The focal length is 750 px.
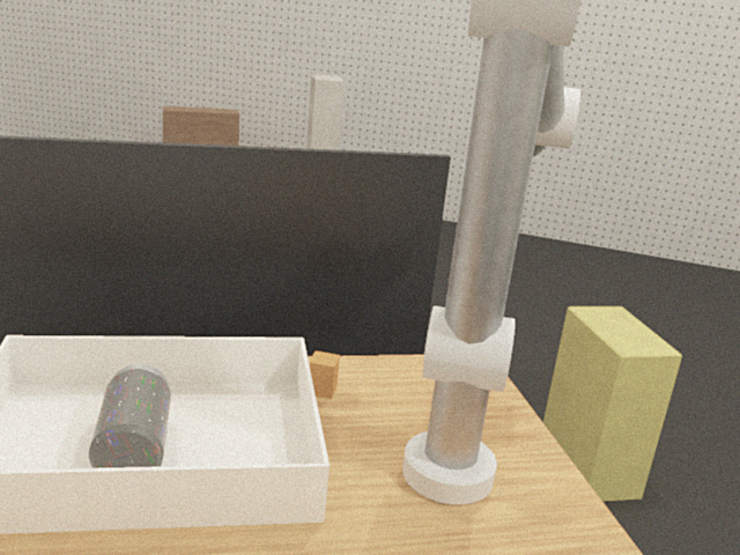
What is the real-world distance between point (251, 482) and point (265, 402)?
0.821 feet

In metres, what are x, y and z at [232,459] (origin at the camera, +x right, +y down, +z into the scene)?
(-0.168, 0.223, 0.909)

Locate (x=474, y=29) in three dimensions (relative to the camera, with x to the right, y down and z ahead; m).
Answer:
(0.094, -0.224, 0.678)

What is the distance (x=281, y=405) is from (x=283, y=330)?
518 millimetres

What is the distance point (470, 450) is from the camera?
87.7cm

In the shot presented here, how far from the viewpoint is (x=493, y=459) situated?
2.982 feet

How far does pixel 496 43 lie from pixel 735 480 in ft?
6.47

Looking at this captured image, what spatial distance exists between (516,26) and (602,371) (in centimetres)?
144.9

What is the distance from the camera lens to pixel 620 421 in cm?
195.2

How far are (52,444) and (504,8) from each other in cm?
71.2

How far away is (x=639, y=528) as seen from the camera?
1962 mm

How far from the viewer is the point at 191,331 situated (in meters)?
1.50

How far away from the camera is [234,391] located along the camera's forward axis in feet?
3.46

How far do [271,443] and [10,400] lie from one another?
1.163ft

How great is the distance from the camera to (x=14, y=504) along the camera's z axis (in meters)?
0.75

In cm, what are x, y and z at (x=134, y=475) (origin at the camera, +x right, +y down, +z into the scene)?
(-24.2, 20.4, 76.1)

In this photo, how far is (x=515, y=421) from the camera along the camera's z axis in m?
1.06

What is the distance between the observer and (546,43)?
0.68 meters
